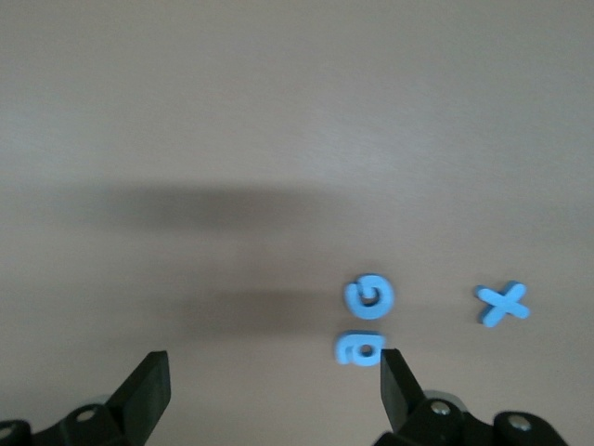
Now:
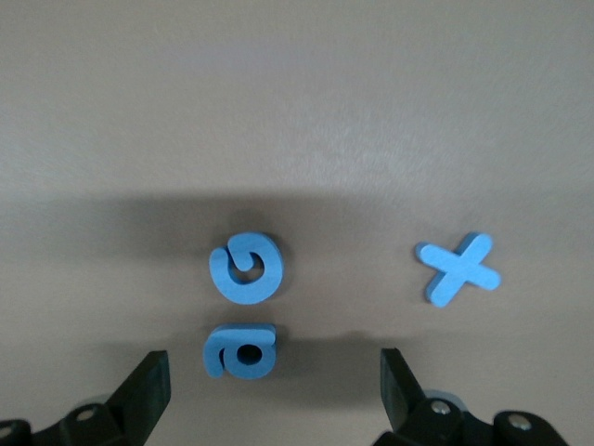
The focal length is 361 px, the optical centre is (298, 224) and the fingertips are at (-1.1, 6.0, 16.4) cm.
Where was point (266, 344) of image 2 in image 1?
[377, 345]
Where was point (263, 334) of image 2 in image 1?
[376, 339]
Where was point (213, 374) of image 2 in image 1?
[342, 361]
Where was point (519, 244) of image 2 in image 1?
[542, 290]
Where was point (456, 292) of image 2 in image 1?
[500, 318]
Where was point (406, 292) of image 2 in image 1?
[468, 316]
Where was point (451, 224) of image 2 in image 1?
[499, 274]
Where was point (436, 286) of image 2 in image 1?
[487, 314]
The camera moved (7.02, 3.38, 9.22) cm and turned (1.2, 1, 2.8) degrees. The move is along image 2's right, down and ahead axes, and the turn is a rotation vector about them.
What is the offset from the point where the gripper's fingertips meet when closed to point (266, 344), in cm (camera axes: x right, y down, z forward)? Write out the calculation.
Match in image 1: (377, 345)
Lens distortion: small
Without the rotation = (377, 345) rotated by (-1.2, -1, -2.8) degrees = (377, 349)
Parallax in x = 377 − 266 = 111 px
Pixels from centre = 377 − 298 = 79 px
Depth = (focal length × move right − pixels from centre × move ahead) / parallax = (361 × 7.02 − 79 × 9.22) / 111 = (2534.22 − 728.38) / 111 = 1805.84 / 111 = 16.3 cm
Right of the camera = (x − centre x) × depth / focal length = (266 − 298) × 16.3 / 361 = -1.4 cm
Down from the camera = (y − centre y) × depth / focal length = (344 − 224) × 16.3 / 361 = 5.4 cm
Offset = (right, down, depth) − fingertips = (-1.4, 5.4, 16.3) − (-1.1, 6.0, 16.4) = (-0.3, -0.6, -0.1) cm
Would closing now pinch that exact spot? yes
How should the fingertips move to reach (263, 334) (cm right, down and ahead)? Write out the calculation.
Match in image 1: (376, 339)
Lens distortion: small
Without the rotation = (376, 339) rotated by (-1.2, -1, -2.8) degrees = (376, 343)
Parallax in x = 376 − 263 = 113 px
Pixels from centre = 376 − 298 = 78 px
Depth = (focal length × move right − pixels from centre × move ahead) / parallax = (361 × 7.02 − 78 × 9.22) / 113 = (2534.22 − 719.16) / 113 = 1815.06 / 113 = 16.1 cm
Right of the camera = (x − centre x) × depth / focal length = (263 − 298) × 16.1 / 361 = -1.6 cm
Down from the camera = (y − centre y) × depth / focal length = (334 − 224) × 16.1 / 361 = 4.9 cm
Offset = (right, down, depth) − fingertips = (-1.6, 4.9, 16.1) − (-1.1, 6.0, 16.4) = (-0.5, -1.1, -0.3) cm
Would closing now pinch that exact spot? maybe
